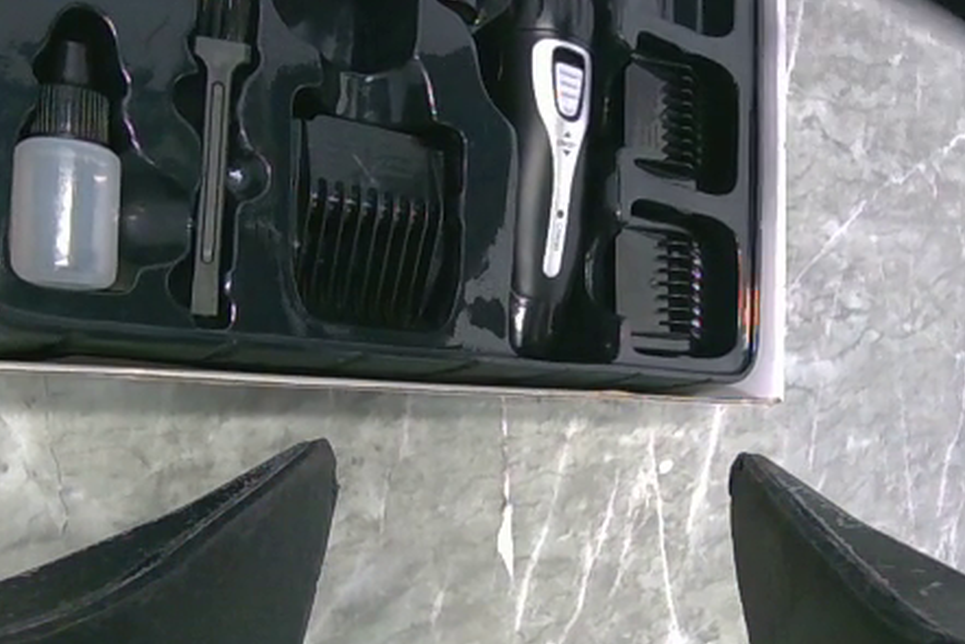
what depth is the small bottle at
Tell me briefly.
Around 182mm.

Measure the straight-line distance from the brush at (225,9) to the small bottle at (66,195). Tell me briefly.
roughly 61mm

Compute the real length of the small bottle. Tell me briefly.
It's about 54mm long.

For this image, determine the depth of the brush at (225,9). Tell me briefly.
Depth: 206mm.

